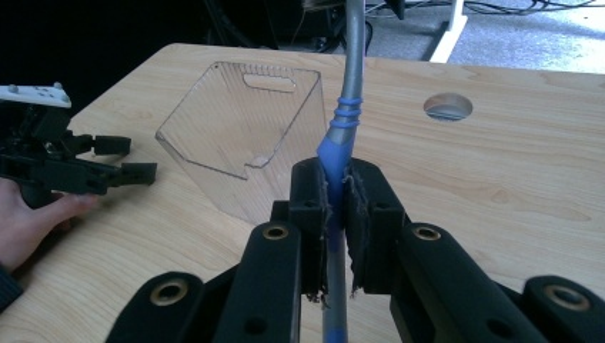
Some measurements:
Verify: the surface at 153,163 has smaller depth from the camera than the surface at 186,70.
yes
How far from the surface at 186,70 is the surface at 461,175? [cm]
46.3
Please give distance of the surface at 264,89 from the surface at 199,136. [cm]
7.3
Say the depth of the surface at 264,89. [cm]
27.2
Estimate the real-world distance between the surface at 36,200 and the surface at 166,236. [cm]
13.5
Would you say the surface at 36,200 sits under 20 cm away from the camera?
no
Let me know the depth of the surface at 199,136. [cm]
28.0
